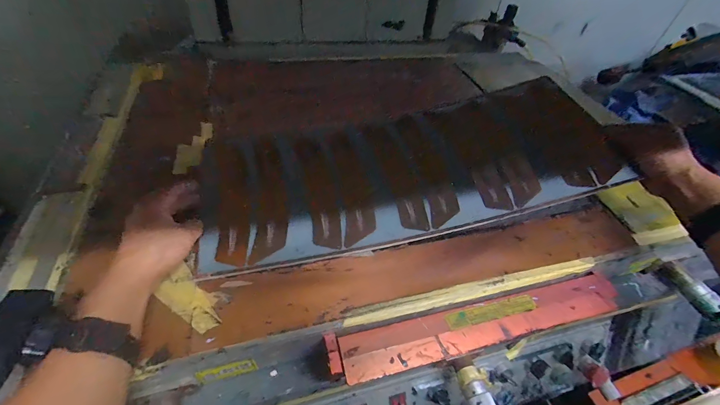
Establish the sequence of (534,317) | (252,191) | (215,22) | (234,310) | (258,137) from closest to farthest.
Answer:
(234,310), (534,317), (252,191), (258,137), (215,22)

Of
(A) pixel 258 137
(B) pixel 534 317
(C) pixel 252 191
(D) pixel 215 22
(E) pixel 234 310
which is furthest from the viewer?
(D) pixel 215 22

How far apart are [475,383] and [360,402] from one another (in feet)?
0.528

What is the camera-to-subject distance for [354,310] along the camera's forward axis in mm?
369

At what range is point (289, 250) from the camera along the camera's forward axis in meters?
0.412

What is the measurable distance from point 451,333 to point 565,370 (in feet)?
1.000

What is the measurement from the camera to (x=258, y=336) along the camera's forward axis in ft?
1.123

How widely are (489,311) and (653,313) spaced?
0.378 m

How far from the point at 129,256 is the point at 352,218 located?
255mm

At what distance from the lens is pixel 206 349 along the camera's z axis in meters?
0.327

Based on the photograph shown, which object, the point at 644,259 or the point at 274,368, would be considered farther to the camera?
the point at 644,259

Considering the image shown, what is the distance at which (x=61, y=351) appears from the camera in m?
0.247

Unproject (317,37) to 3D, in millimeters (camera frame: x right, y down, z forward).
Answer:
(-122, -467, 901)

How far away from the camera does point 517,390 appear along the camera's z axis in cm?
54.1

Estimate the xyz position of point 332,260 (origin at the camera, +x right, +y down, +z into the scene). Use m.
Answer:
(-0.036, 0.076, 0.413)

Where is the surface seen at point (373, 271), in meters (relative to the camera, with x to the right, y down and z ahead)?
(0.017, 0.090, 0.414)

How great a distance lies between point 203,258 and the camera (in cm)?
39.5

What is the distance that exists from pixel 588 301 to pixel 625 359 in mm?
326

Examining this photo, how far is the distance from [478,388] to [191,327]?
1.189 feet

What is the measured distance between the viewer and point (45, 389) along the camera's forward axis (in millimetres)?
225

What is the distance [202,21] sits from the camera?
0.846m

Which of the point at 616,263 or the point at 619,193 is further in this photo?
the point at 619,193

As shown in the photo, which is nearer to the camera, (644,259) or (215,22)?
(644,259)
